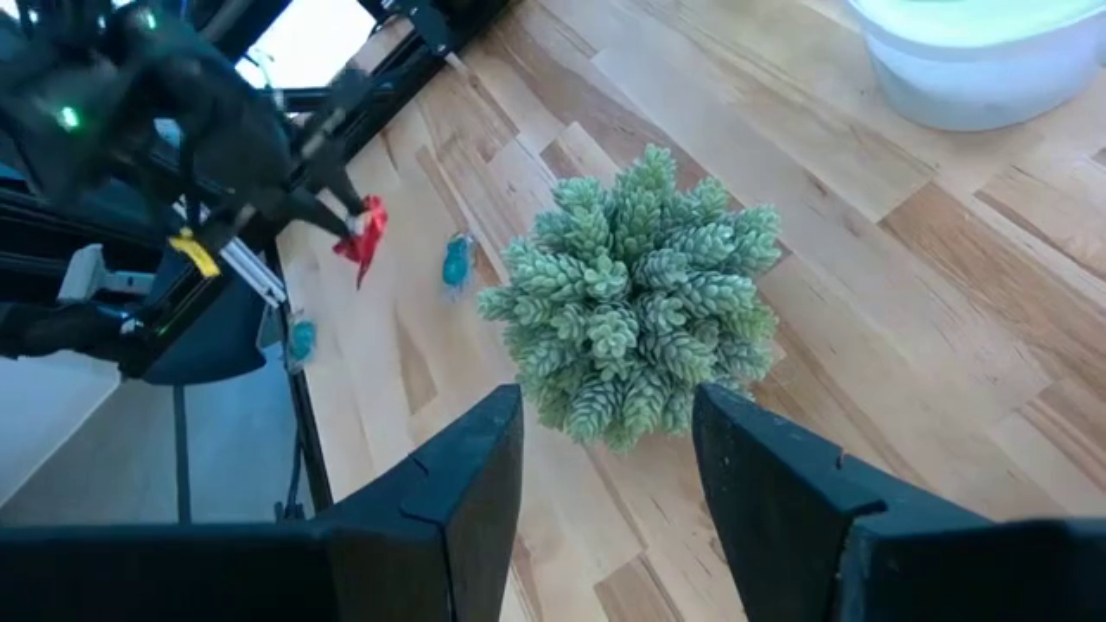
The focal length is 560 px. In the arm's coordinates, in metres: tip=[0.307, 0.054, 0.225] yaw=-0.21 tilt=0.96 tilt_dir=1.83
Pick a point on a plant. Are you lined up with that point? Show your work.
Plant: pixel (631, 310)
Going straight down, the gripper lands at: (827, 519)
Gap right in the image ≈ -0.047 m
Gap up in the image ≈ 0.080 m
Image right, in the arm's axes = (cos(yaw), sin(yaw)) = (cos(-0.21), sin(-0.21)) = (0.978, -0.208)
Image up, in the arm's axes = (-sin(yaw), cos(yaw)) = (0.208, 0.978)
Move = gap right × image right + gap up × image up = -0.047 × (0.978, -0.208) + 0.080 × (0.208, 0.978) = (-0.029, 0.088) m
Target = tip + move = (0.307, 0.054) + (-0.029, 0.088) = (0.278, 0.142) m
Distance to move = √((-0.029)² + 0.088²) = 0.093 m
Lined up (within 0.02 m)? 0.093 ≥ 0.02, so no
